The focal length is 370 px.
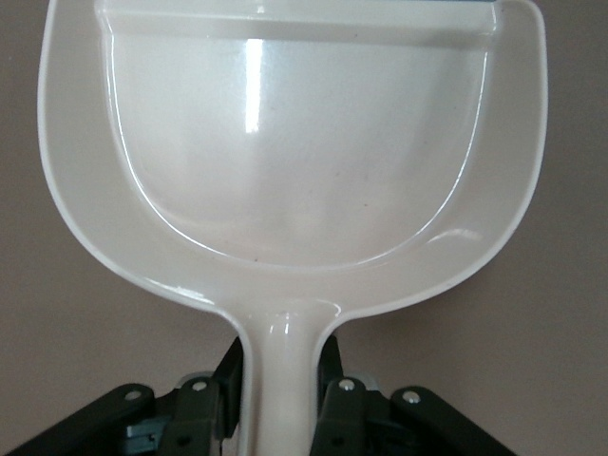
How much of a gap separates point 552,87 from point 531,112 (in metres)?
0.040

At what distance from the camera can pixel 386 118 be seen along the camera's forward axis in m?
0.202

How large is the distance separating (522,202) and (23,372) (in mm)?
283

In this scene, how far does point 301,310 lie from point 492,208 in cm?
10.2

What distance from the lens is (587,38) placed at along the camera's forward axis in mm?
203

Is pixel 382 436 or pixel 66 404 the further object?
pixel 66 404

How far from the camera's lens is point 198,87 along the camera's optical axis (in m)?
0.199

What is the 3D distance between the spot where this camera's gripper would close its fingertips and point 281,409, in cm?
3.7

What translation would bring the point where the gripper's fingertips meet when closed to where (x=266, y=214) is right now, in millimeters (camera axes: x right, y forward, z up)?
(-12, 35, 72)

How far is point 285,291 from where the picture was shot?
0.537 ft

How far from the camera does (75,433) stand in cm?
9.3

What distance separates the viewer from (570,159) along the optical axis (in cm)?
20.7

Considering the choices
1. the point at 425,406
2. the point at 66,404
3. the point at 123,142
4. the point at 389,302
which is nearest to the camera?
the point at 425,406

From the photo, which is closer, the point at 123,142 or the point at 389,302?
the point at 389,302

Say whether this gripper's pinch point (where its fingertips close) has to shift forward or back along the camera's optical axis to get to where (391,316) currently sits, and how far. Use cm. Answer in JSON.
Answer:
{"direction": "forward", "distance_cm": 4.8}

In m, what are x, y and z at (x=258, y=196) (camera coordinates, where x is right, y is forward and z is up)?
(-0.026, 0.200, 0.019)

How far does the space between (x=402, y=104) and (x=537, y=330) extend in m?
0.151

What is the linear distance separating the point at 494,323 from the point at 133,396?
0.626 feet

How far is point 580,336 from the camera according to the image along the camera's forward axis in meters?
0.212

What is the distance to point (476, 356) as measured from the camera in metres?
0.213

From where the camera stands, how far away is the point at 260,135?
200 millimetres

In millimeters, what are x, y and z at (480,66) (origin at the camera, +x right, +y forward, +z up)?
(96, 203, 92)

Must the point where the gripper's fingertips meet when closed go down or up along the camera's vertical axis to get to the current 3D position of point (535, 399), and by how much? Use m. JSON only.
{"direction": "down", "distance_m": 0.036}

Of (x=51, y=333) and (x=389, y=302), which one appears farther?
(x=51, y=333)

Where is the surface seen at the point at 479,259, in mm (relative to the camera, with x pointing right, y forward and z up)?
(69, 148, -11)

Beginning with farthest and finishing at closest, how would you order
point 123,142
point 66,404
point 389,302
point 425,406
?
point 66,404
point 123,142
point 389,302
point 425,406

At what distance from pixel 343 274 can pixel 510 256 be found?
101mm
